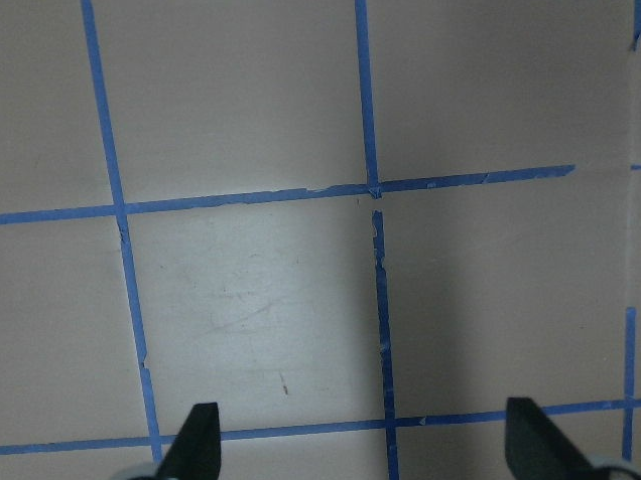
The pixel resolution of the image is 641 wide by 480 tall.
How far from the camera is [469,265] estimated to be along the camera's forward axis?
444mm

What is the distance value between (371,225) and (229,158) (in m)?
0.146

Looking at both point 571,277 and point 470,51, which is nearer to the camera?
point 470,51

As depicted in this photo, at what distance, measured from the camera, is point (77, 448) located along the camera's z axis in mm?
482

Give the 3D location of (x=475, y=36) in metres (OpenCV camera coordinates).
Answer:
(0.136, -0.179, 0.409)

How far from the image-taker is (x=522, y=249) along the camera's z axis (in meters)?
0.441

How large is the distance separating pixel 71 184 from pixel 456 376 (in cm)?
41.4

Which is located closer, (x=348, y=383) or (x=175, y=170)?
(x=175, y=170)

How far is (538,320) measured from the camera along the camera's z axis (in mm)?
453

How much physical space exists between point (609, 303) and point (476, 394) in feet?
0.515

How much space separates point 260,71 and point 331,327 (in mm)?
248

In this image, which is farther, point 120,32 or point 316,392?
point 316,392

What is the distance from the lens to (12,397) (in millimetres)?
473

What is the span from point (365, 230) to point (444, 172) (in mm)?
91

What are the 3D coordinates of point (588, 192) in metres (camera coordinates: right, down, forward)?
(0.249, -0.044, 0.431)

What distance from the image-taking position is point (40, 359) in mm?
466

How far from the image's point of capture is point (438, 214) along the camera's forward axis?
1.430 ft

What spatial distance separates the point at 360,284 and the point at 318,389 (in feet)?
0.383

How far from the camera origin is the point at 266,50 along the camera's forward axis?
1.354 ft

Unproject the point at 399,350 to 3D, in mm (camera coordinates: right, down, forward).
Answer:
(78, 110, 460)

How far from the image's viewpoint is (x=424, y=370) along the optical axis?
0.463 metres
